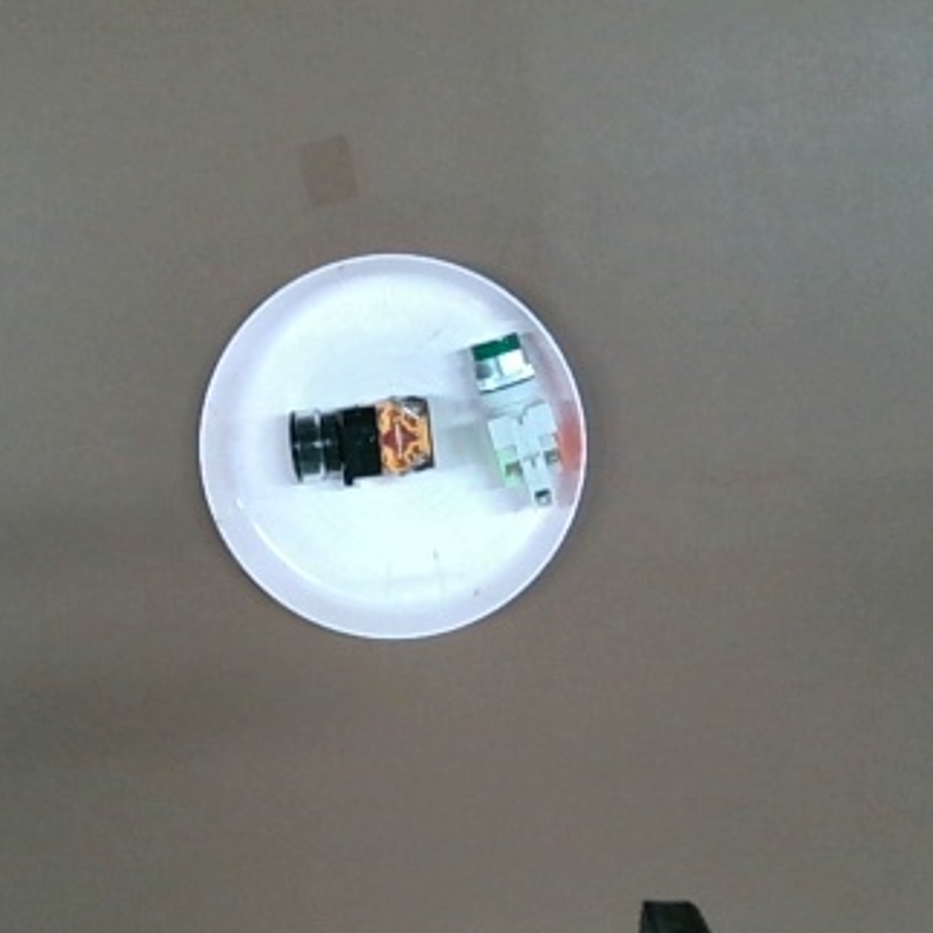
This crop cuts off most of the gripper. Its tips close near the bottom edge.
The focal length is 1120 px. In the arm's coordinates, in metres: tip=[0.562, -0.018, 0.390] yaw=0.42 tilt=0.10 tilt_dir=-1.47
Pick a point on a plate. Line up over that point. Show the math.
Plate: pixel (348, 567)
Spot straight below the gripper: (392, 484)
Gap right in the image ≈ -0.022 m
Gap up in the image ≈ -0.042 m
Image right, in the arm's axes = (cos(yaw), sin(yaw)) = (cos(0.42), sin(0.42)) = (0.913, 0.408)
Image up, in the arm's axes = (-sin(yaw), cos(yaw)) = (-0.408, 0.913)
Move = gap right · image right + gap up · image up = -0.022 · (0.913, 0.408) + (-0.042) · (-0.408, 0.913) = (-0.003, -0.047) m
Target = tip + move = (0.562, -0.018) + (-0.003, -0.047) = (0.559, -0.065) m
Length of the move = √((-0.003)² + (-0.047)²) = 0.047 m
Lined up already (within 0.02 m)? 0.047 ≥ 0.02, so no
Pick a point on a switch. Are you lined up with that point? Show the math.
Switch: pixel (515, 414)
Spot straight below the gripper: (392, 484)
Gap right in the image ≈ 0.059 m
Gap up in the image ≈ 0.036 m
Image right, in the arm's axes = (cos(yaw), sin(yaw)) = (cos(0.42), sin(0.42)) = (0.913, 0.408)
Image up, in the arm's axes = (-sin(yaw), cos(yaw)) = (-0.408, 0.913)
Move = gap right · image right + gap up · image up = 0.059 · (0.913, 0.408) + 0.036 · (-0.408, 0.913) = (0.039, 0.057) m
Target = tip + move = (0.562, -0.018) + (0.039, 0.057) = (0.601, 0.039) m
Length of the move = √(0.039² + 0.057²) = 0.069 m
Lined up (within 0.02 m)? 0.069 ≥ 0.02, so no
